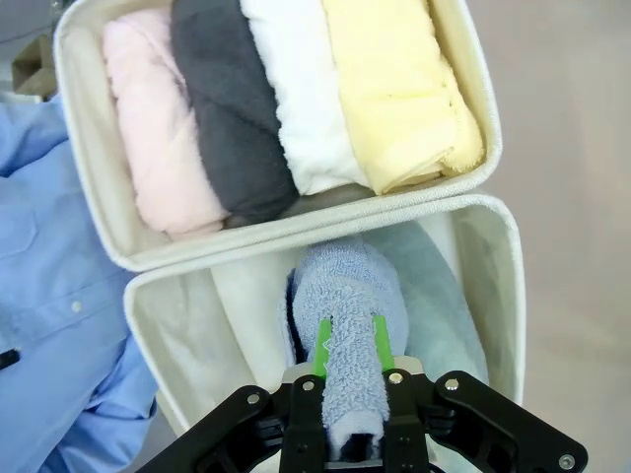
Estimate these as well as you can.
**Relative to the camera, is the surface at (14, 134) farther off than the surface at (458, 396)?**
yes

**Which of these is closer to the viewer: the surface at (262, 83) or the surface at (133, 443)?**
the surface at (262, 83)

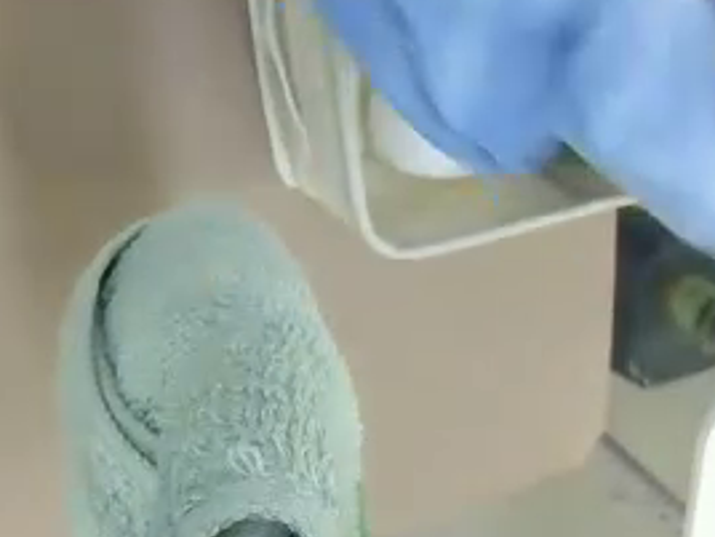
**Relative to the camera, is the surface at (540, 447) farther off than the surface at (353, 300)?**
yes

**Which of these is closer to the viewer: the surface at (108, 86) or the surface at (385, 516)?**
the surface at (108, 86)

